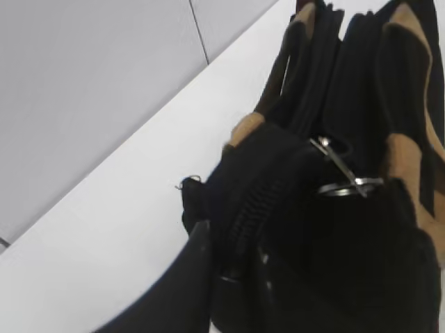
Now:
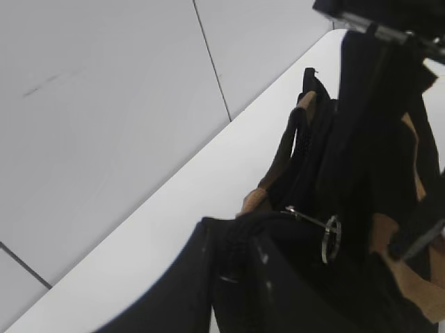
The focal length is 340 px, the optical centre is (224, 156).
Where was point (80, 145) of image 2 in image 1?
out of view
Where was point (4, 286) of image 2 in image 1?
out of view
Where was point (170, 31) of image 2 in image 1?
out of view
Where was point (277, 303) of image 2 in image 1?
on the gripper
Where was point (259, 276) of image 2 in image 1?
on the gripper
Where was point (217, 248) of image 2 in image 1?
on the gripper
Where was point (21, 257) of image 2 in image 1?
out of view
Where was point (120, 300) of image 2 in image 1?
[52, 254]
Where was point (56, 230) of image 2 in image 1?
out of view
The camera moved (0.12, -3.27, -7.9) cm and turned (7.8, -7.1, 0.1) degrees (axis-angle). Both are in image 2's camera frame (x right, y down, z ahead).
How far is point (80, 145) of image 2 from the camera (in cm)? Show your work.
Same point in image 1: out of view, so can't triangulate
Estimated depth ~ 43.3 cm
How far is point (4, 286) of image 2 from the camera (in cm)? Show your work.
Same point in image 1: out of view, so can't triangulate
Estimated depth ~ 42.9 cm
